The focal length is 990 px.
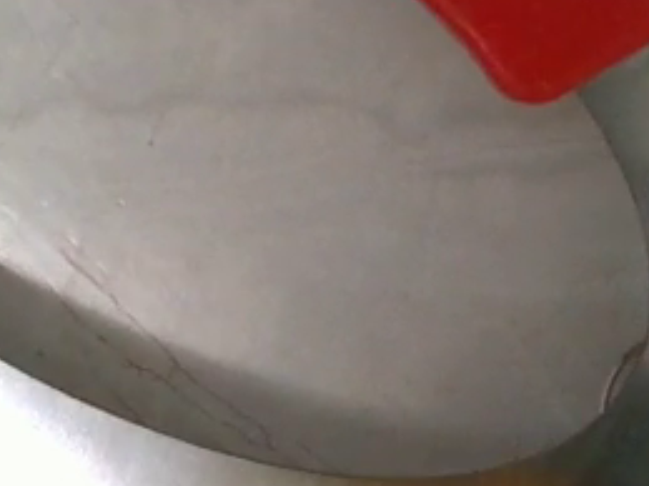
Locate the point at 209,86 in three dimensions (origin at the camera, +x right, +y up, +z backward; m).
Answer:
(-0.012, 0.015, -0.100)

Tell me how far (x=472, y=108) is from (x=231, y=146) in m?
0.02

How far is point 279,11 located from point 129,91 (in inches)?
0.68

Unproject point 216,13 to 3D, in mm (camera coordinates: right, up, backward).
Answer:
(-11, 22, -98)

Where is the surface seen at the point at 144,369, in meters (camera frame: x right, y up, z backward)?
(-0.020, -0.014, -0.106)

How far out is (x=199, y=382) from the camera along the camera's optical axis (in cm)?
10.6

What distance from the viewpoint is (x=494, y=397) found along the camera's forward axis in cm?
10.2

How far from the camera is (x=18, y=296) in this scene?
107 mm

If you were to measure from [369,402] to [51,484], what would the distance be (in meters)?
0.04

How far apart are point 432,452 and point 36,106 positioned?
0.06 meters

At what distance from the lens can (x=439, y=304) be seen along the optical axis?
10.1 cm

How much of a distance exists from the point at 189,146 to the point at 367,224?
20 millimetres

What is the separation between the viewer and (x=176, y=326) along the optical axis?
105mm

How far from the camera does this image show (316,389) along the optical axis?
0.10 metres

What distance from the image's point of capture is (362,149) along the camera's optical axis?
3.88 inches

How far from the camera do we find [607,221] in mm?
97

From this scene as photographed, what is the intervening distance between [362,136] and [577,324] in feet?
0.09

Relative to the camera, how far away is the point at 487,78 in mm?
96
